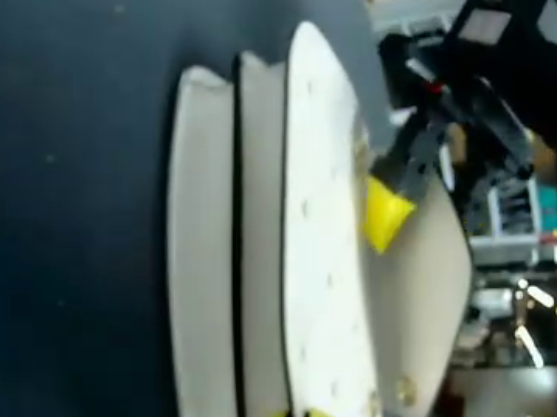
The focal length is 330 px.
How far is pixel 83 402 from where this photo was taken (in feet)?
0.258

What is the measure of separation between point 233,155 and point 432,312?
0.428 ft

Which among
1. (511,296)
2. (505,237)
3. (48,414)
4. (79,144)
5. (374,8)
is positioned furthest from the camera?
(511,296)

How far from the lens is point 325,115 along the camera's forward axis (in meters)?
0.149

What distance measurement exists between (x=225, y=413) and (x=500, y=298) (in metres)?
4.700

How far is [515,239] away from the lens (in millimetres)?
2103

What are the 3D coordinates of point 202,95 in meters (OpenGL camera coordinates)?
(-0.035, 0.055, -0.147)

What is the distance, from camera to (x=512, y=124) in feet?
0.501

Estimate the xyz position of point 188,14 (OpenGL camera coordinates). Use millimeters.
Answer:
(-48, 109, -153)

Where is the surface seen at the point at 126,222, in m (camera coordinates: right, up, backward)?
(-0.055, -0.003, -0.110)

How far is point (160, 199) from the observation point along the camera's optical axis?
0.126 metres

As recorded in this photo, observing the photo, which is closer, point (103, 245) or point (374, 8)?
point (103, 245)

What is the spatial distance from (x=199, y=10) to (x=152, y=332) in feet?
0.554

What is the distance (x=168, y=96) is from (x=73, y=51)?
0.161ft

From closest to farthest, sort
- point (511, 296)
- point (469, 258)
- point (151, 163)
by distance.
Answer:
point (151, 163), point (469, 258), point (511, 296)

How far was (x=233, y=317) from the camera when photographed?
0.448ft

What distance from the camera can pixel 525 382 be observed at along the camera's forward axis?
3.099 meters

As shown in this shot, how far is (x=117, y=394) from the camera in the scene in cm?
9.0

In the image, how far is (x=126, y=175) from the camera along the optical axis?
0.114 metres

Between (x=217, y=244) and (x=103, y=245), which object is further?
(x=217, y=244)

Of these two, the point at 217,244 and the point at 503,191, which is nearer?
the point at 217,244

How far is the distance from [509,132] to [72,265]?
0.716 feet

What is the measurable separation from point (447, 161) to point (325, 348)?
280.2cm
